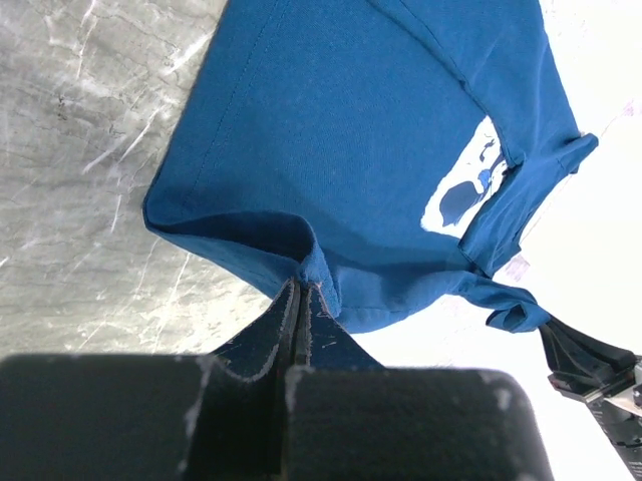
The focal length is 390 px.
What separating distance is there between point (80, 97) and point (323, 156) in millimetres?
137

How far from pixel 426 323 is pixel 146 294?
0.461 m

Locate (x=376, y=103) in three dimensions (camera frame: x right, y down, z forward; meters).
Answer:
(0.037, -0.091, 0.257)

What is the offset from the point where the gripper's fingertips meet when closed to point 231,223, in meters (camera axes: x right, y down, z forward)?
(-0.037, -0.027, 0.040)

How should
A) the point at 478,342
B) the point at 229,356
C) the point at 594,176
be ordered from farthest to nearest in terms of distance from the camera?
1. the point at 478,342
2. the point at 594,176
3. the point at 229,356

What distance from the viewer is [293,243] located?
0.644 ft

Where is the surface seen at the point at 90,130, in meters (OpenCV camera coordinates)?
(-0.094, -0.046, 0.160)

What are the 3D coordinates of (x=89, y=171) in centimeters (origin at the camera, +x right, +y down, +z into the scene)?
(-9.9, -3.1, 16.9)

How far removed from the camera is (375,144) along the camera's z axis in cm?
27.9

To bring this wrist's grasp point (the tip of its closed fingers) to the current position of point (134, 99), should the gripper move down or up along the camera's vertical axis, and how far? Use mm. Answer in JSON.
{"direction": "up", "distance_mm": 78}

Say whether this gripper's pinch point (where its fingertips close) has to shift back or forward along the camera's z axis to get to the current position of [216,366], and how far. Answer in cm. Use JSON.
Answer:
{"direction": "back", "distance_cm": 11.1}

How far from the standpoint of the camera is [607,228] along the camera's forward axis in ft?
2.643

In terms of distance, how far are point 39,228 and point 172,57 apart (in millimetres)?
93

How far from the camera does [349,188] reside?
28.4cm

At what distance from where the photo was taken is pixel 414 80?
0.267 m

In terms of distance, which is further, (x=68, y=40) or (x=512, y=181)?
(x=512, y=181)

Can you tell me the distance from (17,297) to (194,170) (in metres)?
0.099

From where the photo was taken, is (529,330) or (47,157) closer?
(47,157)

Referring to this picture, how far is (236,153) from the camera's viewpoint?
0.208 meters

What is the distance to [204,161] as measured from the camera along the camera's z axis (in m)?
0.199

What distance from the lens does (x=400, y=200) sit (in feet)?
1.120

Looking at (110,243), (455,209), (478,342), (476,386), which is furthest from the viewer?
(478,342)

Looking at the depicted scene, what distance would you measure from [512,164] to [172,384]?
0.486 m

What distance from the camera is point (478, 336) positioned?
904 mm

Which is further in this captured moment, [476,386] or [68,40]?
[68,40]

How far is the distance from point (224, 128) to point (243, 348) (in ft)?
0.463

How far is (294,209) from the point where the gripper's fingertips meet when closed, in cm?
11.5
